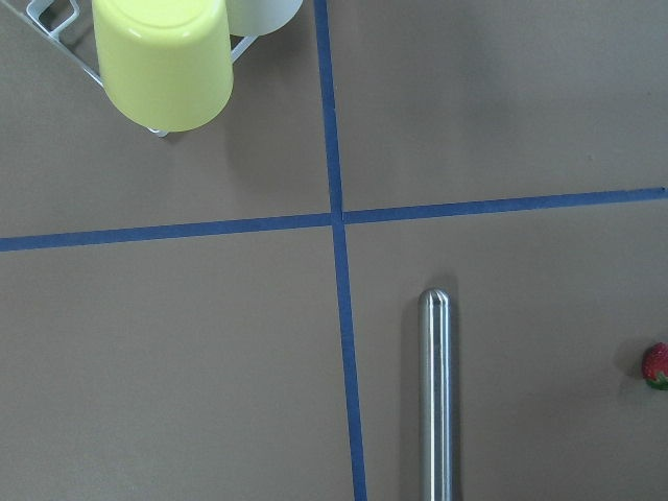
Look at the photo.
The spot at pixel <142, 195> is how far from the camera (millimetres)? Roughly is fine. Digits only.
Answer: 367
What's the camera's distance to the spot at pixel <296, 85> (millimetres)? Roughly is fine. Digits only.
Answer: 372
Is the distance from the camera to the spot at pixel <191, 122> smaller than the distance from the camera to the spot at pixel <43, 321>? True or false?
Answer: true
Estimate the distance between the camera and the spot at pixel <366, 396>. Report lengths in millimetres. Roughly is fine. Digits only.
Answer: 378
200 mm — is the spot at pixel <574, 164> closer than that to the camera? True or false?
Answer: false
